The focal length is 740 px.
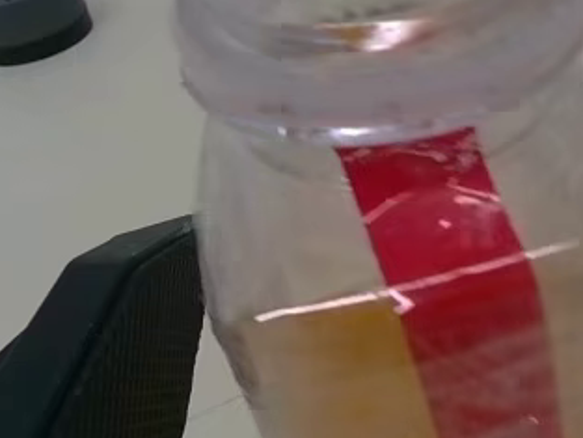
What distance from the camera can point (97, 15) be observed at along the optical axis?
0.445m

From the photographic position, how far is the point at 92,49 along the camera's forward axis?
1.354ft

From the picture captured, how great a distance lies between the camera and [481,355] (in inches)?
2.72

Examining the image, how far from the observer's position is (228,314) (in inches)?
2.98

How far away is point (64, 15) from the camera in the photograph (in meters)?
0.409
